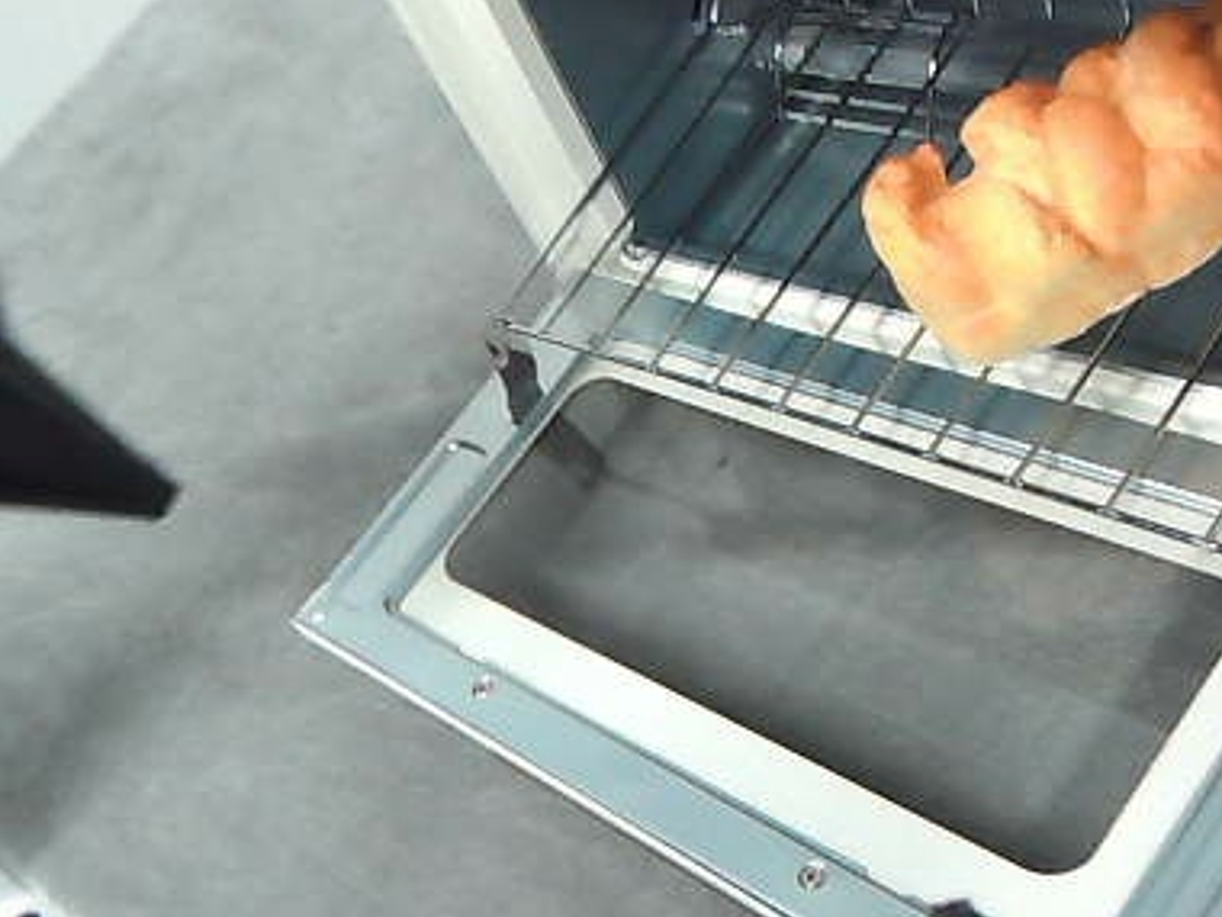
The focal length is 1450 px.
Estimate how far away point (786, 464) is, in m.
0.479
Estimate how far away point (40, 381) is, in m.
0.405
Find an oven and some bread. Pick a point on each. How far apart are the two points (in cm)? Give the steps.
Oven: pixel (892, 629), depth ~ 42.9 cm
Bread: pixel (1178, 136), depth ~ 31.8 cm
Offset across the image ~ 11.3 cm
Depth offset = 42.9 - 31.8 = 11.1 cm
Total distance = sqrt(offset across the image**2 + depth offset**2) = sqrt(11.3**2 + 11.1**2) = 15.8 cm
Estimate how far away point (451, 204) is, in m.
0.637
